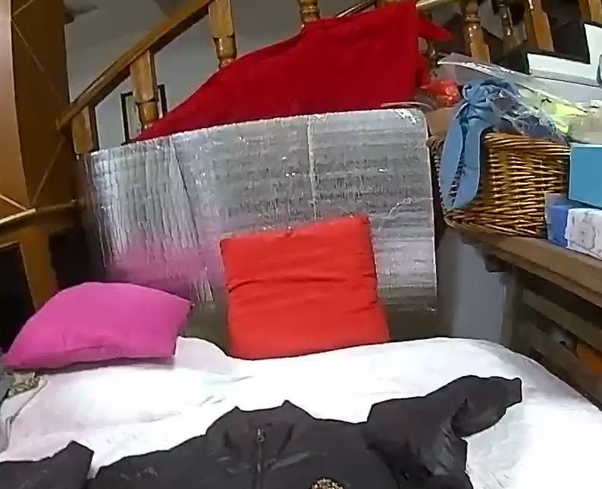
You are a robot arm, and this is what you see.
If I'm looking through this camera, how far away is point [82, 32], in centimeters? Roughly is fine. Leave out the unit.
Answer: 374
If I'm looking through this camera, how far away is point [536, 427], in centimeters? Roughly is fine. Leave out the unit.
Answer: 62
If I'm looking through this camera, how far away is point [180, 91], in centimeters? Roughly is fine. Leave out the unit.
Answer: 422
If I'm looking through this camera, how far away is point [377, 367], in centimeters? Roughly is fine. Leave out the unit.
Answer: 91
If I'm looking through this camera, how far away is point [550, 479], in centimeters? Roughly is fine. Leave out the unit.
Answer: 49
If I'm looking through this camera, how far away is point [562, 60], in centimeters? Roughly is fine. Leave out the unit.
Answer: 127
